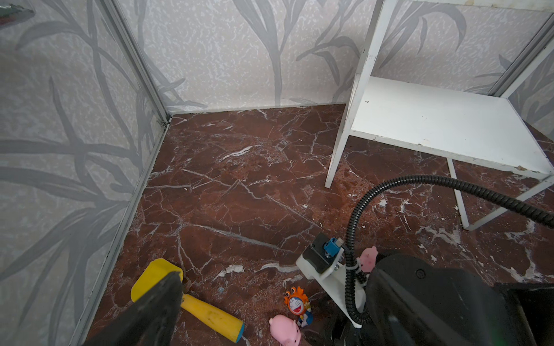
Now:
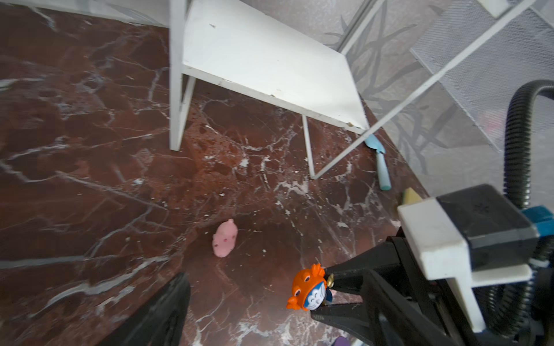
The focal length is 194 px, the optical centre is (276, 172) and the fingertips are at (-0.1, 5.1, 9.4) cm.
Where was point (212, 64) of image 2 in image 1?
[369, 127]
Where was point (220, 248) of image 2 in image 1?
[365, 268]
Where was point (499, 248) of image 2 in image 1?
out of view
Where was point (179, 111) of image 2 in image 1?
[339, 159]
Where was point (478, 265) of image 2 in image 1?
out of view
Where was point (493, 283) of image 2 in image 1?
out of view
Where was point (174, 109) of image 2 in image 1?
[336, 158]
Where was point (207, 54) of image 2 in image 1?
[365, 121]
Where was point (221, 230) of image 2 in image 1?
[367, 253]
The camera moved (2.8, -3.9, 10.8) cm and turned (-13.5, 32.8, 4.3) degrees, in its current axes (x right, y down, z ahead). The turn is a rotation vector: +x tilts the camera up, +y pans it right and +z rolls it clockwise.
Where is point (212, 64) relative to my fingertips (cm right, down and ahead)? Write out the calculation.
In image 1: (369, 127)
Lens distortion: small
Without the rotation = (369, 127) rotated by (13.5, -32.8, -4.3) degrees = (248, 78)
Shift in x = 248 - 212 = 36 px
Pixels from centre = 248 - 276 = -28 px
Depth = (focal length × move right - pixels from centre × move ahead) / shift = (194 × 2.8 - (-28) × 10.8) / 36 = (543.2 - (-302.4)) / 36 = 845.6 / 36 = 23.5 cm
Right of the camera ≈ -7.7 cm
Down from the camera ≈ -12.2 cm
Offset = (right, down, depth) - fingertips = (-7.7, -12.2, 23.5) - (-0.1, 5.1, 9.4) = (-7.6, -17.3, 14.1) cm
Between the fingers? no
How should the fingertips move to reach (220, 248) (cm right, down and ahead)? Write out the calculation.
In image 1: (365, 268)
Lens distortion: small
Without the rotation = (365, 268) rotated by (13.5, -32.8, -4.3) degrees = (250, 208)
Shift in y = 208 - 248 = -40 px
Pixels from centre = 208 - 172 = 36 px
Depth = (focal length × move down - pixels from centre × move ahead) / shift = (194 × (-3.9) - 36 × 10.8) / (-40) = (-756.6 - 388.8) / (-40) = -1145.4 / (-40) = 28.6 cm
Right of the camera ≈ -8.1 cm
Down from the camera ≈ 10.6 cm
Offset = (right, down, depth) - fingertips = (-8.1, 10.6, 28.6) - (-0.1, 5.1, 9.4) = (-8.0, 5.5, 19.2) cm
Between the fingers? no
